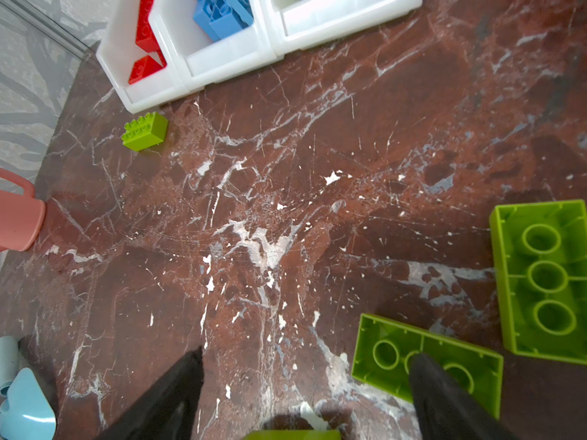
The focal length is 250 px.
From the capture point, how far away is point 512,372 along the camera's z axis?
0.118m

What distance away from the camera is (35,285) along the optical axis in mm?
420

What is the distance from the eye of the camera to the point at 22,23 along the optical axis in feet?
1.983

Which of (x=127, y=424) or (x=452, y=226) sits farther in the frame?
(x=452, y=226)

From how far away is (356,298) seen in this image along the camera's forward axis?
16.4 cm

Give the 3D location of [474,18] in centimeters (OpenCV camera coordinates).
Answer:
(13.0, -13.5, 17.4)

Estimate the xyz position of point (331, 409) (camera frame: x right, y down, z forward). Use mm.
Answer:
(24, 111, 153)

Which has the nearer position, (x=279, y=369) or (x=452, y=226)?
(x=452, y=226)

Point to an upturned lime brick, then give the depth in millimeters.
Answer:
[382, 354], 132 millimeters

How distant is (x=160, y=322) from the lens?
0.821 feet

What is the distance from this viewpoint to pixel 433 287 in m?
0.144

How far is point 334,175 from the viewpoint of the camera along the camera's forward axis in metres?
0.197

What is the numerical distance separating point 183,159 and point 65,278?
25.9 cm

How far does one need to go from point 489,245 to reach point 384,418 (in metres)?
0.109

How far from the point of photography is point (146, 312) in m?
0.265

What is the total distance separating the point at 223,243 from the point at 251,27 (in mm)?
185

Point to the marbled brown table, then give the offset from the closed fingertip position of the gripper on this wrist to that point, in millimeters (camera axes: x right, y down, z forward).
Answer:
[302, 152], offset (6, -106, 125)

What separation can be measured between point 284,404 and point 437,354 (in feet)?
0.350

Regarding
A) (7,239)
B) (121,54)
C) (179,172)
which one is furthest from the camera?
(7,239)
